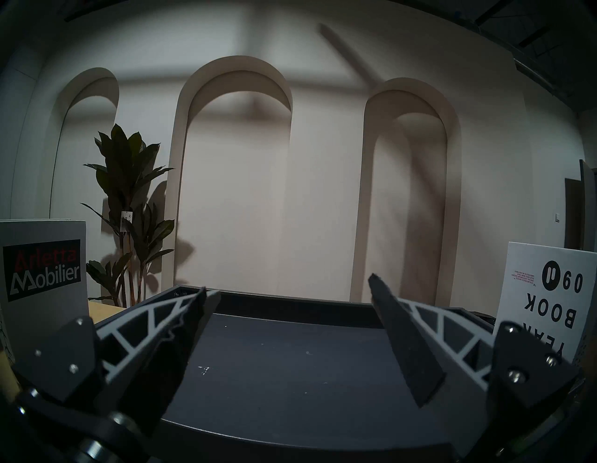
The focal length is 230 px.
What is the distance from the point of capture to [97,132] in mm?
1574

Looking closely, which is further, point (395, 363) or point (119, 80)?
point (119, 80)

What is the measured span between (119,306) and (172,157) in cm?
107.6

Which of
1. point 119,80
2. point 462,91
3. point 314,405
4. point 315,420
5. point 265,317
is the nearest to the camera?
point 315,420

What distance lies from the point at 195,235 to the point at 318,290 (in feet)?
3.24

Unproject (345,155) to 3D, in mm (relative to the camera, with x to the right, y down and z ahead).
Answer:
(333, -519, 1497)

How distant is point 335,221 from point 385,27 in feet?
5.23

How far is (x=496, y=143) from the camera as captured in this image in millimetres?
1546

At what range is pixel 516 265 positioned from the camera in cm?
26.6

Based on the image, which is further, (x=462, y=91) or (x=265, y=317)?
(x=462, y=91)

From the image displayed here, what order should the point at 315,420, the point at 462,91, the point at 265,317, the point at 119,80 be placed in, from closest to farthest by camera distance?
the point at 315,420 < the point at 265,317 < the point at 119,80 < the point at 462,91

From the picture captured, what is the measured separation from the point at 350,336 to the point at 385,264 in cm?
141.5

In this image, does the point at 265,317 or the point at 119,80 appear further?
the point at 119,80

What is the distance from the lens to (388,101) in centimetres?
168.9

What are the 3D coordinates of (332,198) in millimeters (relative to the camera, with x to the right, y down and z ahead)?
(247, -224, 1503)

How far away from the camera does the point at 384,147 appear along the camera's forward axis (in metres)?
1.70

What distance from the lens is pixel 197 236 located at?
1664mm

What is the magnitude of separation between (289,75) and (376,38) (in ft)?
2.50

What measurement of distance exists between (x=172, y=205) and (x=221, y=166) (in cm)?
44.9

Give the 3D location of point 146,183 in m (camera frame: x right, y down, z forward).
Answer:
(-0.913, -0.302, 1.304)

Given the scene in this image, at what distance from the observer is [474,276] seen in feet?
5.13

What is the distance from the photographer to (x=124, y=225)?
127.9 centimetres

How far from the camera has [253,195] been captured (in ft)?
5.47
